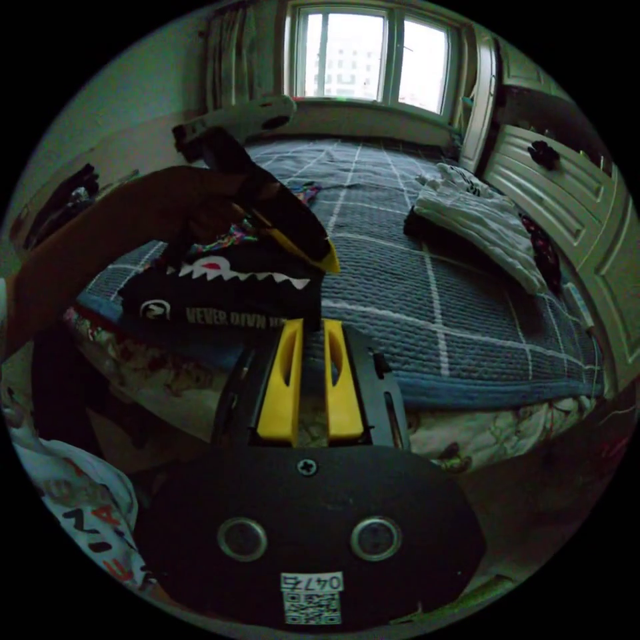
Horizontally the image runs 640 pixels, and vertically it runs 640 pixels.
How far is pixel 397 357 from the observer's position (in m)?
0.19

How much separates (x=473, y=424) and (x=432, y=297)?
0.581ft

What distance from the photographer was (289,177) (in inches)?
19.54

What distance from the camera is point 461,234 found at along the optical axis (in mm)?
261

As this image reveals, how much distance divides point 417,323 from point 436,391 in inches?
3.39

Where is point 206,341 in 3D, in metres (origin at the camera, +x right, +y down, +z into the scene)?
(-0.130, 0.017, 0.187)

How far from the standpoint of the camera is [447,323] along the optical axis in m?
0.22

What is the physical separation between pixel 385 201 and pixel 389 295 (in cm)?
33.8

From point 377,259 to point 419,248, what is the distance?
10.2 centimetres

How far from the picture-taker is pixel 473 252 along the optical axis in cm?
26.9

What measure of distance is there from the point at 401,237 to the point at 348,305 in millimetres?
208

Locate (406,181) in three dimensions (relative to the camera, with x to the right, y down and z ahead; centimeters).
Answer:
(30.6, -52.2, 52.1)

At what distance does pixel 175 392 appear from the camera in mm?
166

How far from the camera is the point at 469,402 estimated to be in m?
0.16

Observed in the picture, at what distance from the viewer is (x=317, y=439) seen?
0.515ft

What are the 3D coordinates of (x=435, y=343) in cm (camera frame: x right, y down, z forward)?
(13.7, 2.1, 20.1)

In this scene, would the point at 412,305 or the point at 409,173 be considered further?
the point at 409,173

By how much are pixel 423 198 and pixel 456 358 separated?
308 millimetres

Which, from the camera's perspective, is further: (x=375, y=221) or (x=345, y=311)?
(x=375, y=221)

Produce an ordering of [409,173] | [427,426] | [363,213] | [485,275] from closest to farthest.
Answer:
[427,426]
[485,275]
[363,213]
[409,173]

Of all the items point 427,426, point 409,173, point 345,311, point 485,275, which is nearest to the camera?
point 427,426

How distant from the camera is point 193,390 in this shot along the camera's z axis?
6.64 inches

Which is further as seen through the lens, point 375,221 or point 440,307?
point 375,221
